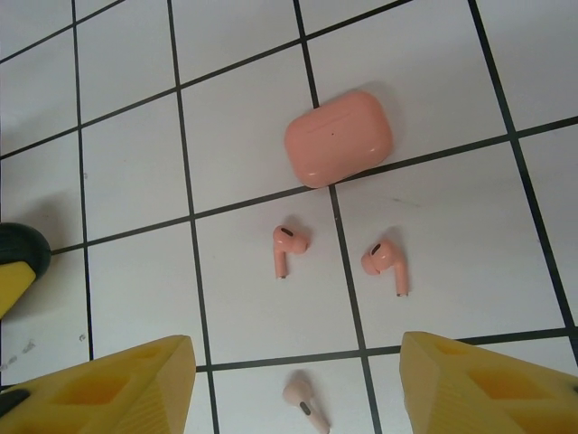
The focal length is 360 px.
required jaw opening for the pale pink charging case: 57 millimetres.
